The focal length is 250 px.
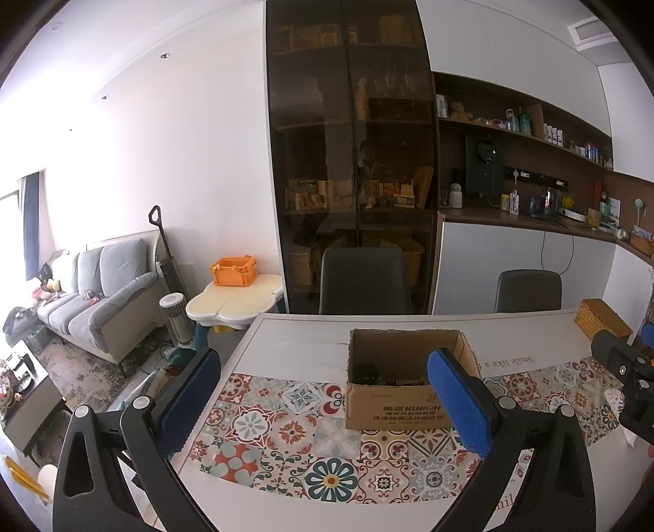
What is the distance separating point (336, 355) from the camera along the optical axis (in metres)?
0.650

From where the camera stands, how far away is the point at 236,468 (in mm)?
350

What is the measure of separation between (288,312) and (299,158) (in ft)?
2.928

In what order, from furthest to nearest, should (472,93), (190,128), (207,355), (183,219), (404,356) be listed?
(183,219)
(190,128)
(472,93)
(404,356)
(207,355)

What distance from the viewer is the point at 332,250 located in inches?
42.98

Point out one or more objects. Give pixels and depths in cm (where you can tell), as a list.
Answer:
- white table [294,336]: 73.6 cm
- open cardboard box [403,381]

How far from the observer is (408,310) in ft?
3.560

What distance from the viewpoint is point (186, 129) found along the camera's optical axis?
1.466 m

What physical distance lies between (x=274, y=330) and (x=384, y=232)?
2.807 ft

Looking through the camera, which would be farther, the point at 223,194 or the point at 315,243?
the point at 223,194

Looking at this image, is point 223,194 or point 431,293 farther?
point 223,194

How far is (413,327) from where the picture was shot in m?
0.729

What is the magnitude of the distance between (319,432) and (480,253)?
111.3 centimetres

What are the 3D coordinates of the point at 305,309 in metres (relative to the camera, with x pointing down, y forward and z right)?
(0.191, 1.550, -0.117)

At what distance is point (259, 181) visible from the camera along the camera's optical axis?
5.165ft

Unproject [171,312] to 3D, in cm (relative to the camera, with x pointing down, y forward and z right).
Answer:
(22.0, 142.0, -99.9)

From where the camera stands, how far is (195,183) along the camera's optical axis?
5.360 feet

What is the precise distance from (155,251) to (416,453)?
2.130 m
